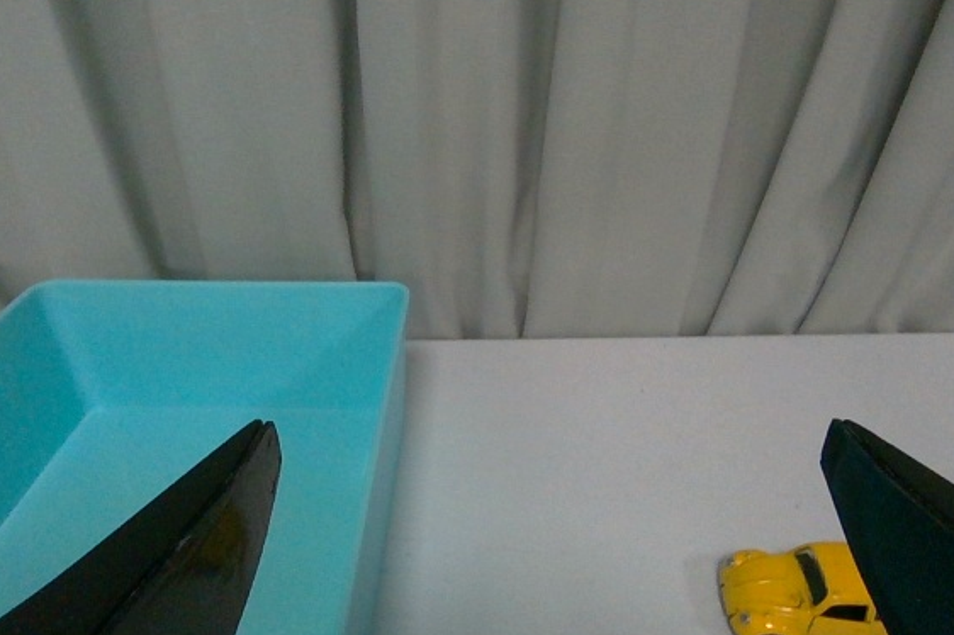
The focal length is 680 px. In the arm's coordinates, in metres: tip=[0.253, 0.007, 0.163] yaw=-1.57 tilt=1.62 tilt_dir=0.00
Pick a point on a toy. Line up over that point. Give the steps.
Toy: at (798, 600)
Spot straight below the gripper: below the picture
Gap right in the picture ≈ 0.147 m
Gap up in the picture ≈ 0.132 m
Picture right, in the arm's axes = (cos(yaw), sin(yaw)) = (cos(-1.57), sin(-1.57)) = (0.001, -1.000)
Picture up, in the arm's axes = (-sin(yaw), cos(yaw)) = (1.000, 0.001)
Move = gap right * picture right + gap up * picture up = 0.147 * (0.001, -1.000) + 0.132 * (1.000, 0.001) = (0.132, -0.147) m
Goal = tip + move = (0.253, 0.007) + (0.132, -0.147) = (0.385, -0.140) m
Length of the move = sqrt(0.132^2 + (-0.147)^2) = 0.198 m
Already lined up (within 0.02 m)? 0.198 >= 0.02, so no
